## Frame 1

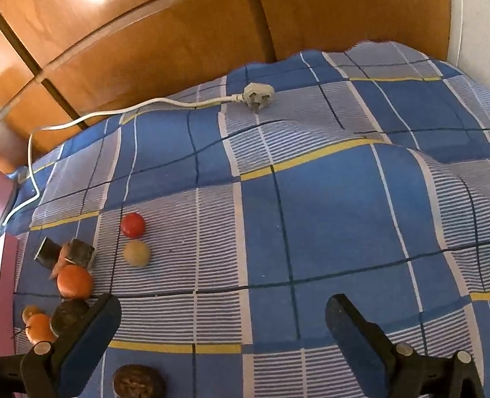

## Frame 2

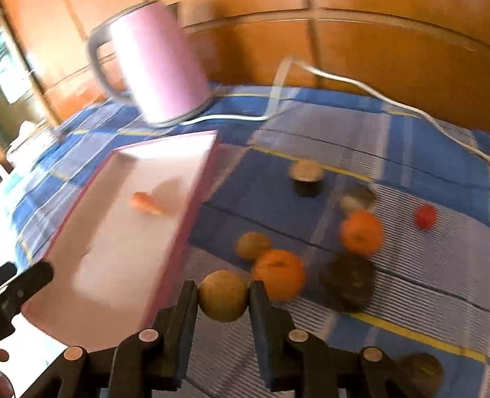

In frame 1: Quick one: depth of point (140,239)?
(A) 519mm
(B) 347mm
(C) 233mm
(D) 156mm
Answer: C
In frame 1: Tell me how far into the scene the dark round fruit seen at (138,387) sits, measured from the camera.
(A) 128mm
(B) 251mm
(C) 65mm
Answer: A
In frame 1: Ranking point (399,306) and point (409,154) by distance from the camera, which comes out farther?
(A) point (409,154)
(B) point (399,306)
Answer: A
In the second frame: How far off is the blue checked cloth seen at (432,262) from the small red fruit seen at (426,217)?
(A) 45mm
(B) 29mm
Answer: A
